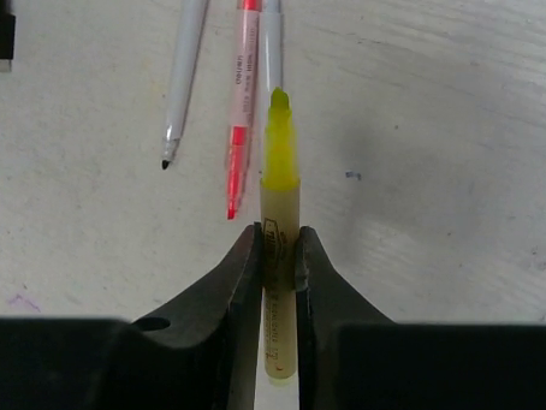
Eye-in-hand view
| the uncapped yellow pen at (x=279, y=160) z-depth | 4.8 in |
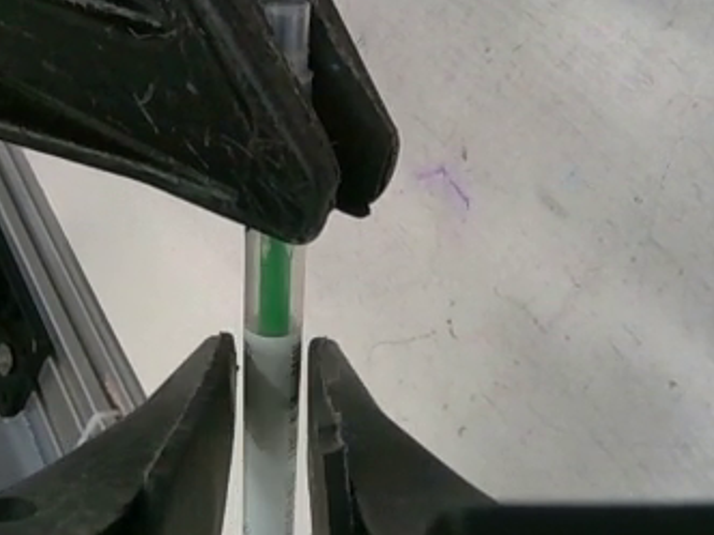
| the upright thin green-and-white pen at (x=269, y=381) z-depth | 5.4 in |
